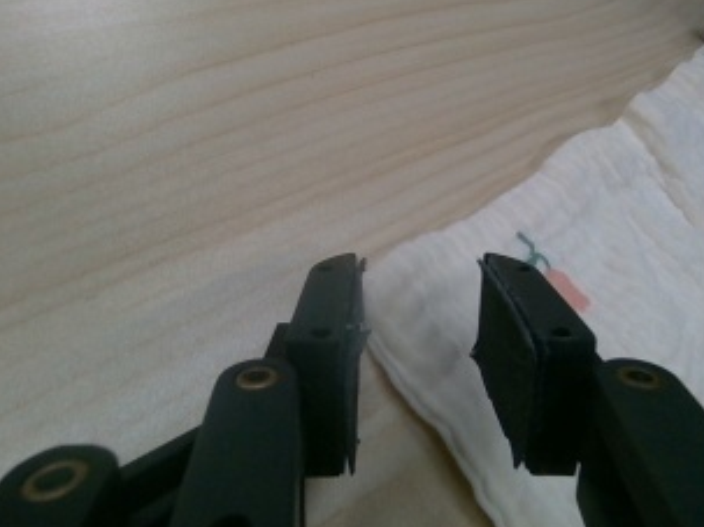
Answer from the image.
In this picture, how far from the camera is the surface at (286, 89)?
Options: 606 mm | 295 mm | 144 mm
144 mm
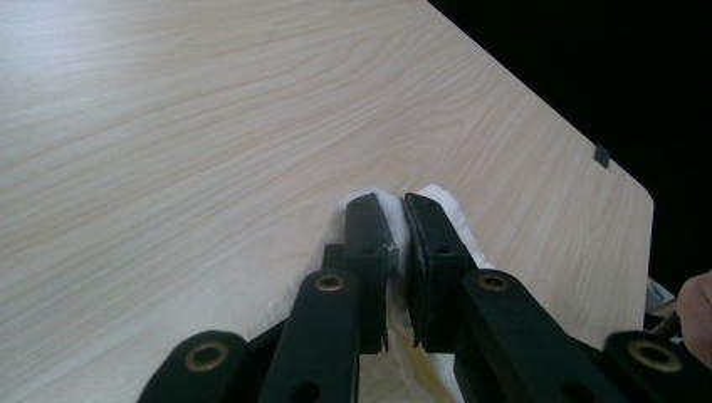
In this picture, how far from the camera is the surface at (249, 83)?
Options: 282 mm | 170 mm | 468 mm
282 mm
